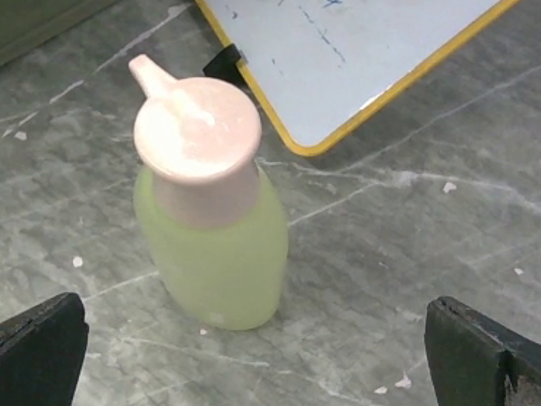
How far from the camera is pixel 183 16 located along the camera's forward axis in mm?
483

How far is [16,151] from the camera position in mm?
421

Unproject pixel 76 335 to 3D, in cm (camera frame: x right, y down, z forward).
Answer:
(-4.7, 3.2, 13.9)

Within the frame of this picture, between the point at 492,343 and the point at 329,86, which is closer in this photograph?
the point at 492,343

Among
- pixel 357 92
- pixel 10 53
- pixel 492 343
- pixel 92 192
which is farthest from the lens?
pixel 10 53

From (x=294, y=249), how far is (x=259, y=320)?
63 mm

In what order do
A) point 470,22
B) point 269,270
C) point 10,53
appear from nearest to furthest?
point 269,270
point 470,22
point 10,53

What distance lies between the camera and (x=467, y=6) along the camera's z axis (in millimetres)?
357

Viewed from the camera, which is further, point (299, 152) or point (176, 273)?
point (299, 152)

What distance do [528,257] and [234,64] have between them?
0.25 meters

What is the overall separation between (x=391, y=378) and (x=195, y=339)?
12.7 centimetres

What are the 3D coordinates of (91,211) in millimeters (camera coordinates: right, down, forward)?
(-125, 6, 402)

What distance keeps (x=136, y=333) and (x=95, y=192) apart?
0.11m

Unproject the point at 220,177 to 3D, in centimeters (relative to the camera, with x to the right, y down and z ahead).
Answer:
(-1.8, -0.9, 21.2)

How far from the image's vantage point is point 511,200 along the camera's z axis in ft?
1.37

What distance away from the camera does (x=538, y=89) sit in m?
0.46

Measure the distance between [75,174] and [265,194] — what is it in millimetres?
207

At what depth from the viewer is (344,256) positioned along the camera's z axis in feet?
1.29

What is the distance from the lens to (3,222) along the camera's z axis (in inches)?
15.60

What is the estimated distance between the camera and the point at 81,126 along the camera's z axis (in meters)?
0.43

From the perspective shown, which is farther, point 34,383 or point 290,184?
point 290,184

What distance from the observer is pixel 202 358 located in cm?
35.9
